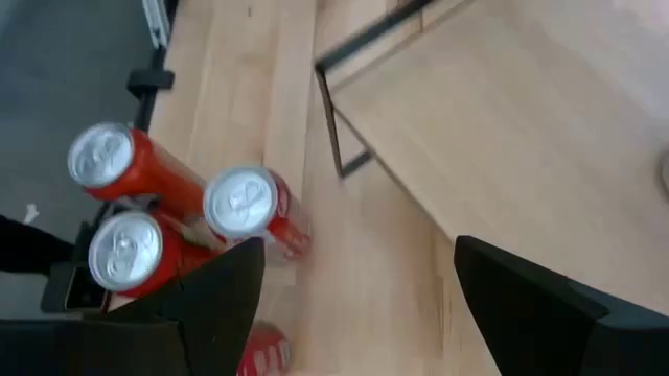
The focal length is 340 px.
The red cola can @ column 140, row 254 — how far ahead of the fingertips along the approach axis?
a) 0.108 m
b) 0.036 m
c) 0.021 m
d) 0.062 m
a
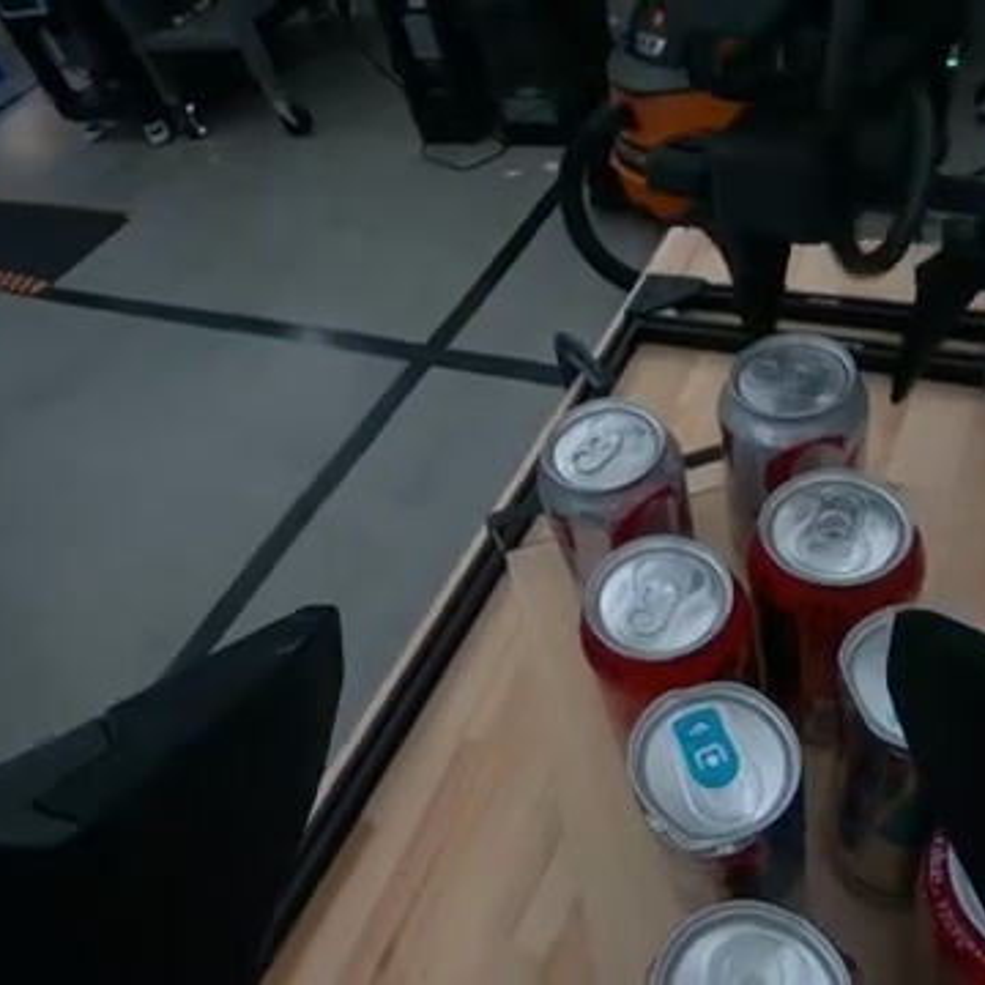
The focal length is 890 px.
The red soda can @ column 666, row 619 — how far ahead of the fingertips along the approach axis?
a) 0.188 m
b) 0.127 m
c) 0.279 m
a
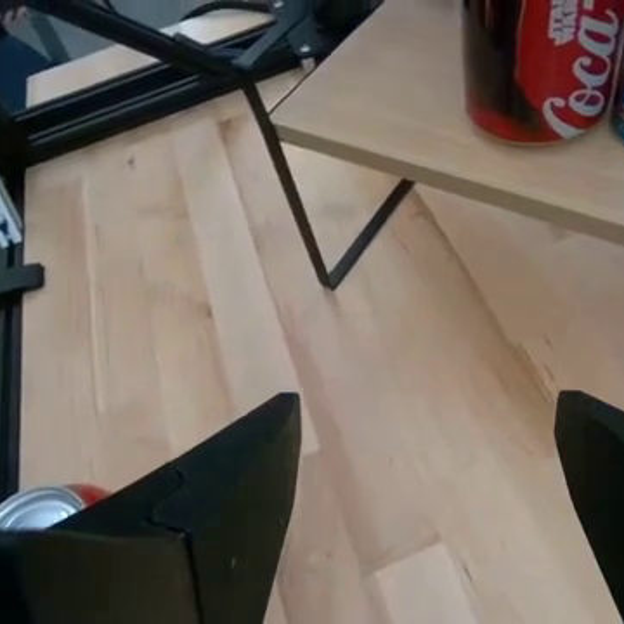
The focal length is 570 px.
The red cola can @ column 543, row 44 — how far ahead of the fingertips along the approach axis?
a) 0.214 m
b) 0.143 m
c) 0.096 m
b
